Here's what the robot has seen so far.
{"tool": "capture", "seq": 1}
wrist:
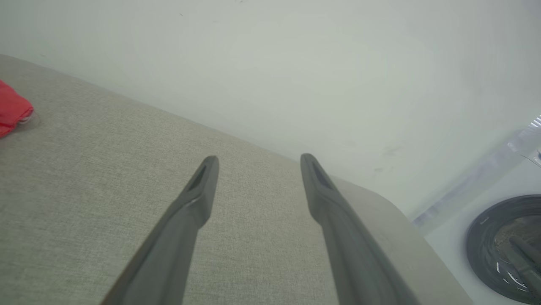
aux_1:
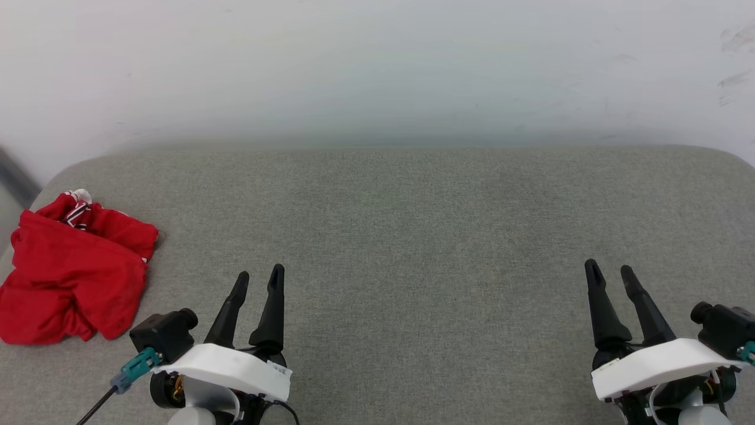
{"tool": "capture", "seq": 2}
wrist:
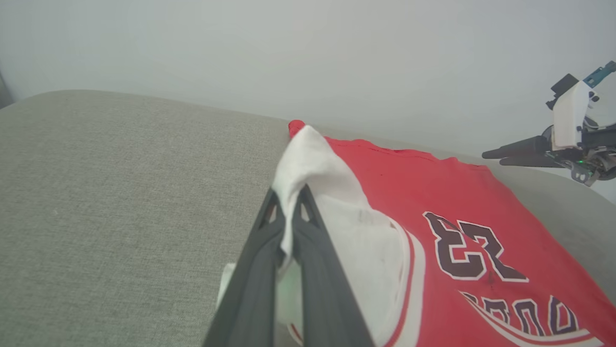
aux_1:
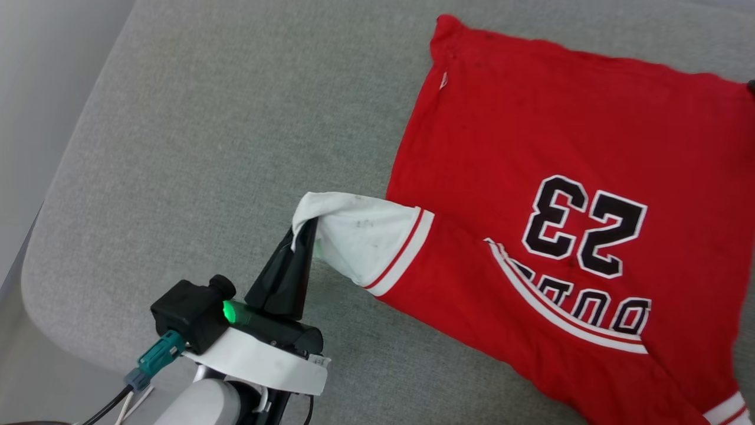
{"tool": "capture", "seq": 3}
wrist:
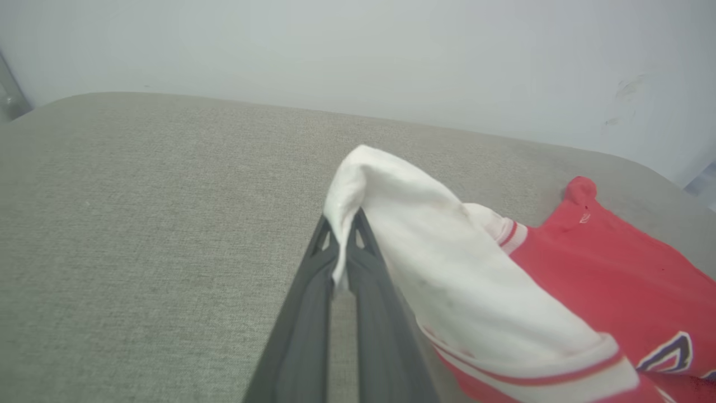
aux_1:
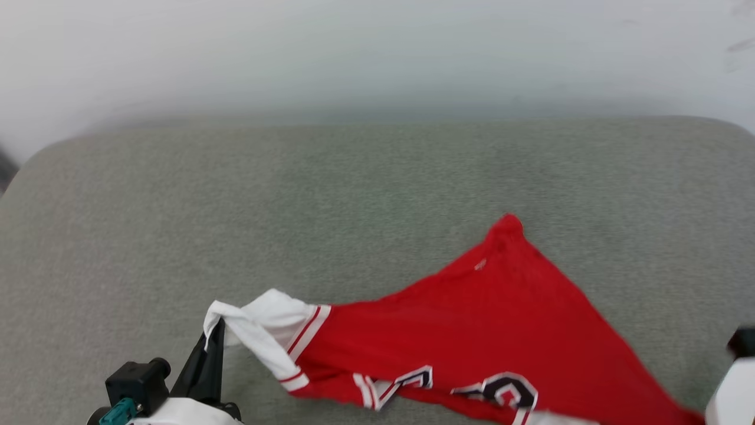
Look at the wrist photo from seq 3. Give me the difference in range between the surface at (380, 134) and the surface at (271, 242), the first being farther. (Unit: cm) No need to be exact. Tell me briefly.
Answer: It's 17 cm farther away.
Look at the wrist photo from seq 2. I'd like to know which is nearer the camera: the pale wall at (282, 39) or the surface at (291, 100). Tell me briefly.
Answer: The pale wall at (282, 39) is the nearer one.
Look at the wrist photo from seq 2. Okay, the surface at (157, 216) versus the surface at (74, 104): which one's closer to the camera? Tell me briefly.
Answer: The surface at (157, 216), it seems.
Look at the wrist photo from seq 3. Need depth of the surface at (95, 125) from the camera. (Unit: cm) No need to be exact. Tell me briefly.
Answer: It's 30 cm away.
